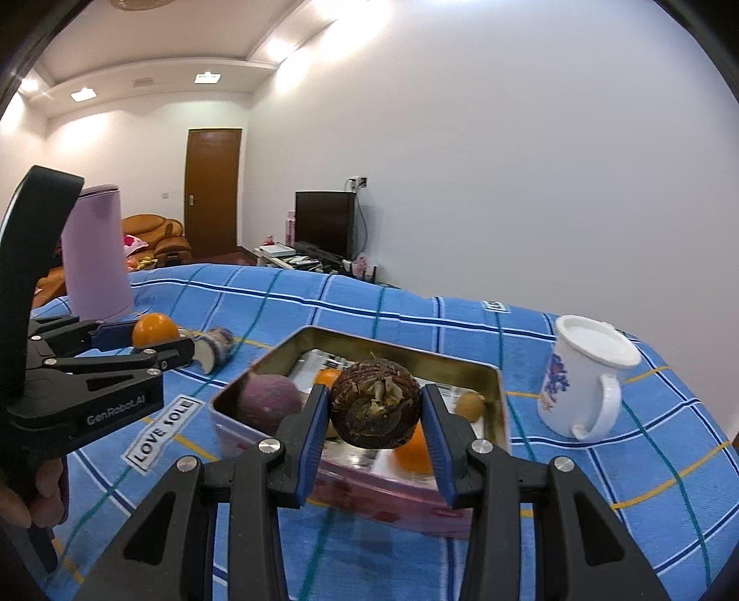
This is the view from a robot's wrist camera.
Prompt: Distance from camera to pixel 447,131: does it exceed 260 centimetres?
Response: no

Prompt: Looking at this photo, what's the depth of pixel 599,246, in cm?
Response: 81.5 centimetres

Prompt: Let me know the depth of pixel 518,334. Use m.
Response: 0.320 metres

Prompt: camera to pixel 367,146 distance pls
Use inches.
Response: 65.0 inches

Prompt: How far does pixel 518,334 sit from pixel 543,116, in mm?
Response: 1151 millimetres

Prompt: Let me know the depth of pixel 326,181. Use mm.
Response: 2063 millimetres

